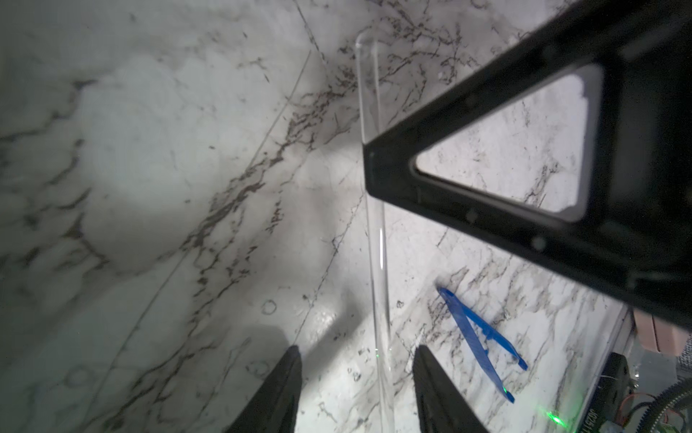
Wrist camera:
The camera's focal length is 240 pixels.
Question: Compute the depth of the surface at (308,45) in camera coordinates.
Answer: approx. 10.2 cm

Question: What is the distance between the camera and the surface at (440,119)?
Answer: approx. 6.0 cm

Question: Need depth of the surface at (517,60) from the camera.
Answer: approx. 4.8 cm

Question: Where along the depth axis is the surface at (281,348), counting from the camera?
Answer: approx. 9.7 cm

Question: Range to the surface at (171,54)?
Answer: approx. 8.0 cm

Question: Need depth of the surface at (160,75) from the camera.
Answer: approx. 7.8 cm

